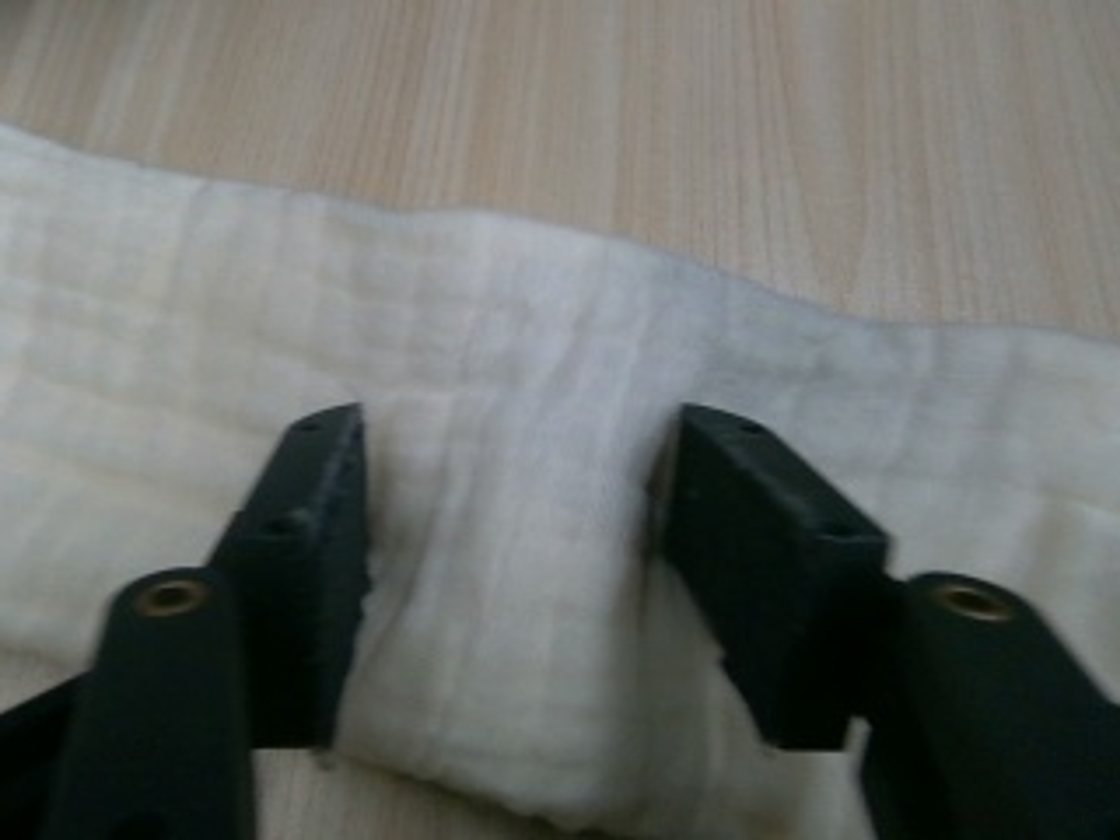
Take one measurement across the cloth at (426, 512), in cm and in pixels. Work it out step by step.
Real size ≈ 7.6 cm
Endpoints: (374, 759), (489, 215)
Size in pixels = √((489 − 374)² + (759 − 215)²) = 556 px
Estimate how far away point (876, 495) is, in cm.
10.0
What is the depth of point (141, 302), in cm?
12.9
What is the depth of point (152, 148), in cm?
14.3
